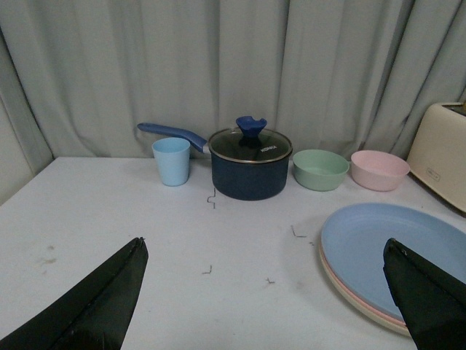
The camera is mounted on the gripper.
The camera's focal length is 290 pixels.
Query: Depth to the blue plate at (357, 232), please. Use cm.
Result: 47.4 cm
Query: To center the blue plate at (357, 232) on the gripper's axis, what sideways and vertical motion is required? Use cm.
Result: 19.5 cm right, 24.4 cm down
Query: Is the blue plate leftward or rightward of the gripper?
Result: Right
